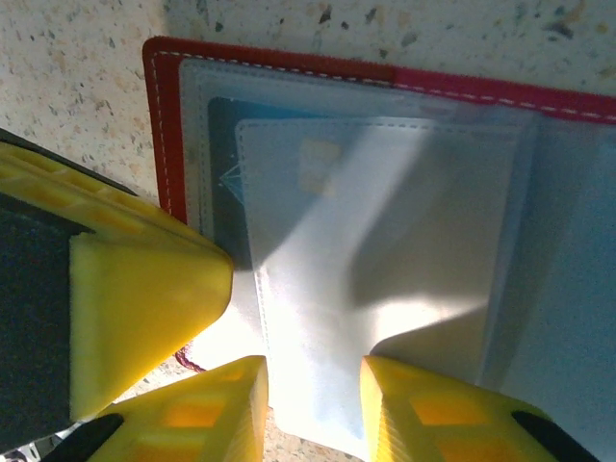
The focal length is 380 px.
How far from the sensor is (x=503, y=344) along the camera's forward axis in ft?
0.258

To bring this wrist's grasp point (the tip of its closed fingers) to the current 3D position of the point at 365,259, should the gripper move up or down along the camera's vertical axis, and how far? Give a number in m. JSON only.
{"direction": "up", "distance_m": 0.029}

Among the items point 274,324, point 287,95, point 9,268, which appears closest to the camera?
point 9,268

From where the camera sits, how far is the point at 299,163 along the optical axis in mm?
82

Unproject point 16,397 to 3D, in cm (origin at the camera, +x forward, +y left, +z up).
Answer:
(6.2, 4.9, -2.7)

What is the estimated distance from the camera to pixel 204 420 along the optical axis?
70 millimetres

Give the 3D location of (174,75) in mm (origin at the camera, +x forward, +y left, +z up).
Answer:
(91, 33, 39)

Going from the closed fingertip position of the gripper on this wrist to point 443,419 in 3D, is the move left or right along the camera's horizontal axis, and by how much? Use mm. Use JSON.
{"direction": "right", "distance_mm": 24}

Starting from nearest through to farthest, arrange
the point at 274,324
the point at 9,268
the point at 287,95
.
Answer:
the point at 9,268 < the point at 287,95 < the point at 274,324

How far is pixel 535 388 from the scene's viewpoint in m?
0.079

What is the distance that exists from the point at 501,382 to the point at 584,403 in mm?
15

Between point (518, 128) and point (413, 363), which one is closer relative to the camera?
point (518, 128)

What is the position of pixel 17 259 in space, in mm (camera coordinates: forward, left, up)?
(58, 45, -4)

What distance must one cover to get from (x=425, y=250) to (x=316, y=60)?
4.4 cm

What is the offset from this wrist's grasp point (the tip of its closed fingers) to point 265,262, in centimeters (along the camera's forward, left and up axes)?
(0.4, 1.3, 2.8)

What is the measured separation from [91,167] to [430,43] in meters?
0.112

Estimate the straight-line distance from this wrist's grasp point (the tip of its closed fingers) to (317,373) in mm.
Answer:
15

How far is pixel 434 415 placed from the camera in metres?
0.070

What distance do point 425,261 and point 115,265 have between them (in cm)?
5.9

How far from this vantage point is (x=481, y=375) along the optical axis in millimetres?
83

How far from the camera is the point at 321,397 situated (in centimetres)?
11.0

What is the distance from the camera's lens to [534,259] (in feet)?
0.229

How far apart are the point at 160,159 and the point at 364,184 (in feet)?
0.192

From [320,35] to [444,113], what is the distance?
29 millimetres

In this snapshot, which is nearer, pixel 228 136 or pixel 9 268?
pixel 9 268

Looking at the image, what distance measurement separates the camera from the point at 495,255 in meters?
0.072

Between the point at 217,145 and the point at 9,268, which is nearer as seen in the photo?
the point at 9,268
